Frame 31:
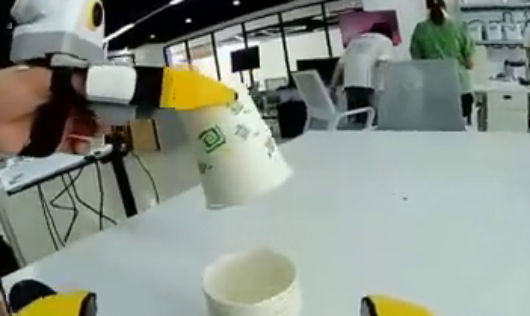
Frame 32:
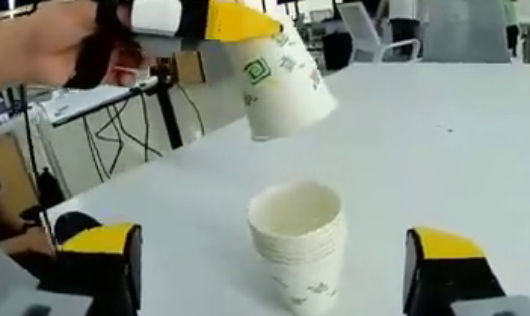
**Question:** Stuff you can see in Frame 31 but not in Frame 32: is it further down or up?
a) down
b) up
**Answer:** b

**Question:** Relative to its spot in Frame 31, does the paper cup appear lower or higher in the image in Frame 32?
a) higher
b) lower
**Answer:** a

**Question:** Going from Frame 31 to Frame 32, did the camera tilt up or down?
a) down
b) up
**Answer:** a

